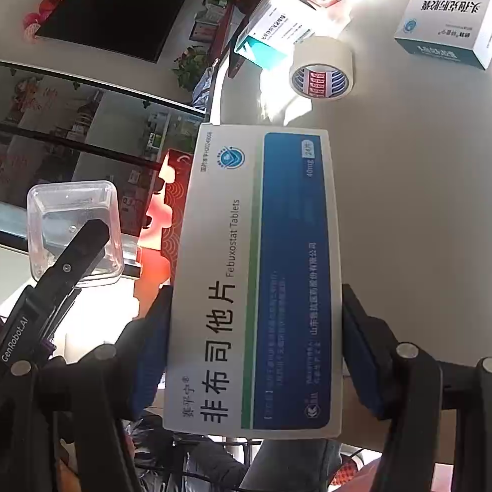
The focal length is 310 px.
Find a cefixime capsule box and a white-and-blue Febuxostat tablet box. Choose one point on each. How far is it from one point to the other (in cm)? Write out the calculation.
Cefixime capsule box: pixel (461, 9), depth ~ 11.7 cm
White-and-blue Febuxostat tablet box: pixel (257, 273), depth ~ 10.9 cm
Difference across the image ~ 18.2 cm
Depth difference = 11.7 - 10.9 = 0.8 cm
Distance = sqrt(difference across the image**2 + depth difference**2) = sqrt(18.2**2 + 0.8**2) = 18.2 cm
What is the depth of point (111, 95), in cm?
166.0
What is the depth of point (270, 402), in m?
0.087
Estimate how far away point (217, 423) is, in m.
0.085
